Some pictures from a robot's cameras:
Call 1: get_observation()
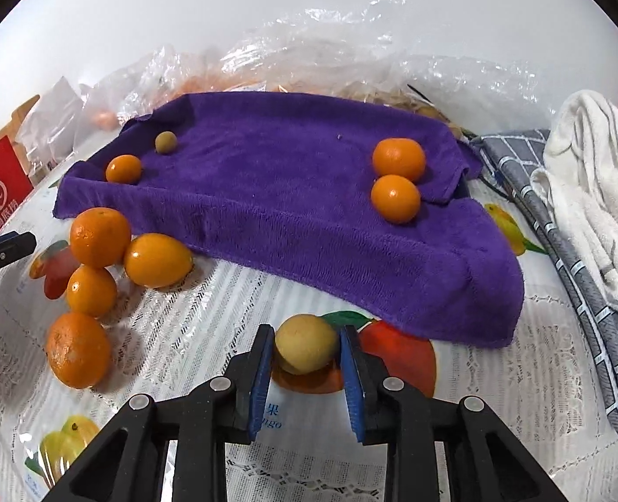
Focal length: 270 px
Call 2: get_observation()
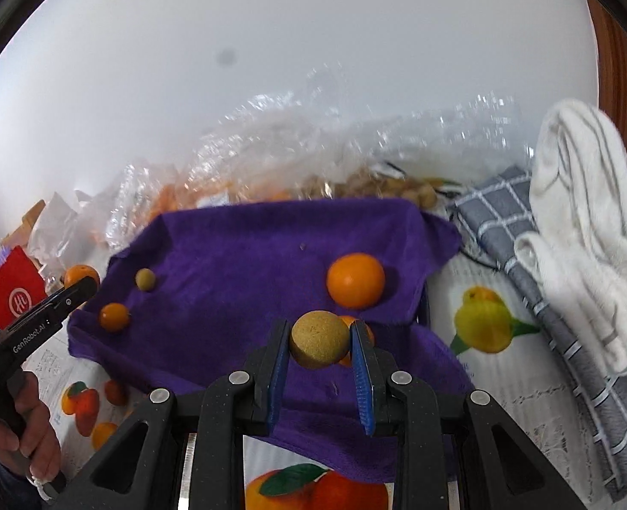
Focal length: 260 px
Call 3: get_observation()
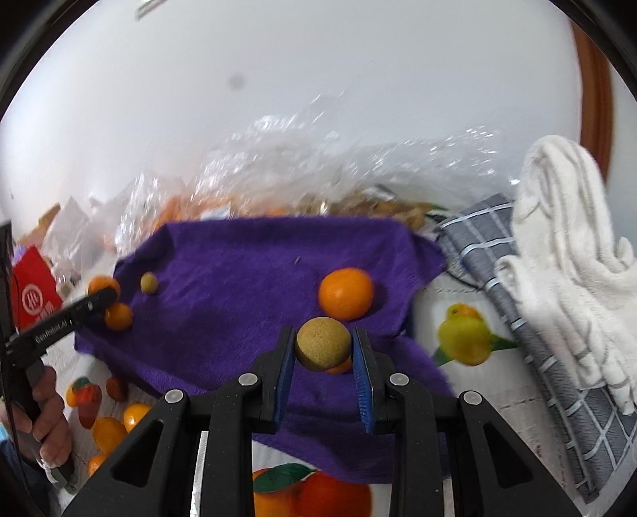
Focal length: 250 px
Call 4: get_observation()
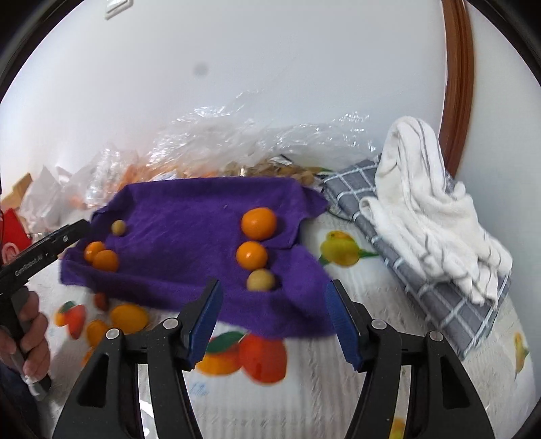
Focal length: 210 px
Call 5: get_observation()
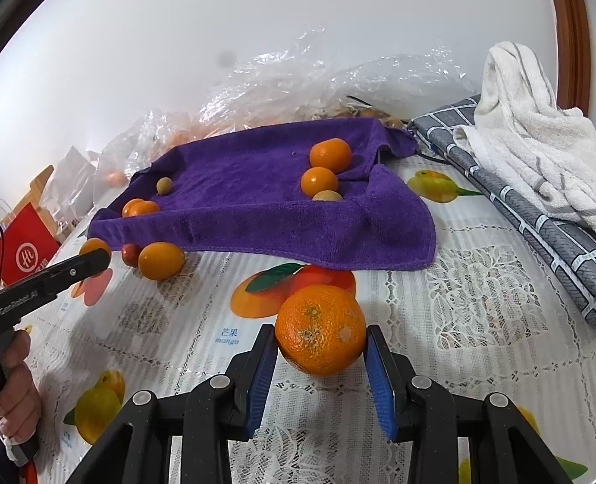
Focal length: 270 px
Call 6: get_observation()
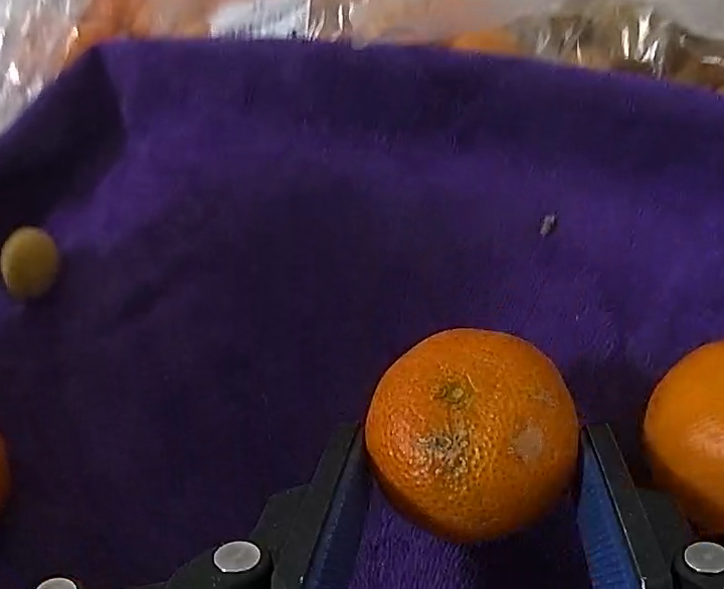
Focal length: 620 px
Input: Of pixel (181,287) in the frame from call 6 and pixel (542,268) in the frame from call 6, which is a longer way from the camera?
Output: Pixel (181,287) in the frame from call 6, I'd say.
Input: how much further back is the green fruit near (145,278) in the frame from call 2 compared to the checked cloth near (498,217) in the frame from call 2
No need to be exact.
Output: Around 54 millimetres, I think.
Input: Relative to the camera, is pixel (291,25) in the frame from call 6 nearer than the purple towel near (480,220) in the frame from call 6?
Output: No.
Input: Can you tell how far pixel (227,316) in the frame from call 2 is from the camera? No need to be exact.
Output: I'd estimate 212 millimetres.
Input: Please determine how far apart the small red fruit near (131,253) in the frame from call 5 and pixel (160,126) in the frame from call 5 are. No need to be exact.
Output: I'd say 315 millimetres.
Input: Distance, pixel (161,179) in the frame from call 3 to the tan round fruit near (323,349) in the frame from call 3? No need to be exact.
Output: Looks like 408 millimetres.
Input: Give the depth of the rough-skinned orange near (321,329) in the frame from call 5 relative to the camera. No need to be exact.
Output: Close to 100 millimetres.
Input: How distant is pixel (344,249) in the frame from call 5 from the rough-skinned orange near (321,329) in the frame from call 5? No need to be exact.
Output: They're about 78 millimetres apart.
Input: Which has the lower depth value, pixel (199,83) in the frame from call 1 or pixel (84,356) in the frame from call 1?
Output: Pixel (84,356) in the frame from call 1 is nearer the lens.
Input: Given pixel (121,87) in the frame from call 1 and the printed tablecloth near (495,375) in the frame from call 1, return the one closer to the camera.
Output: The printed tablecloth near (495,375) in the frame from call 1 sits closer.
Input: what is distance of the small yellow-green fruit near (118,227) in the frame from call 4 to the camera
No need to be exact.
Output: 259 millimetres.
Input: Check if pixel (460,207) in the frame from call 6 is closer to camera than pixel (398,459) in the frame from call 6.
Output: No.
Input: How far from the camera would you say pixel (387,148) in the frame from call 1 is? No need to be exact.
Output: About 189 millimetres.
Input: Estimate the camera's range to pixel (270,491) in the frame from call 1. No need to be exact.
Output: It's roughly 77 millimetres from the lens.
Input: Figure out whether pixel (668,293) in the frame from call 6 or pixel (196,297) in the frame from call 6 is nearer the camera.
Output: pixel (668,293) in the frame from call 6
